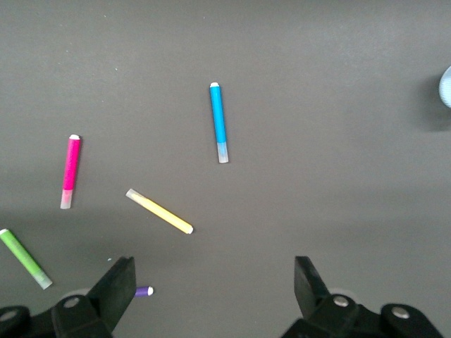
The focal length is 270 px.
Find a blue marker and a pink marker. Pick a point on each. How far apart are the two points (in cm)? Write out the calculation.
Blue marker: pixel (215, 89), depth: about 44.4 cm
Pink marker: pixel (74, 140), depth: about 46.5 cm
Difference in the image plane: about 25.6 cm
Depth difference = 46.5 - 44.4 = 2.1 cm
Straight-line distance = sqrt(difference in the image plane^2 + depth difference^2) = sqrt(25.6^2 + 2.1^2) = 25.7 cm
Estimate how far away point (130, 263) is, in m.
0.14
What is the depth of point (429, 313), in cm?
52.6
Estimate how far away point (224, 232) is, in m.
0.50
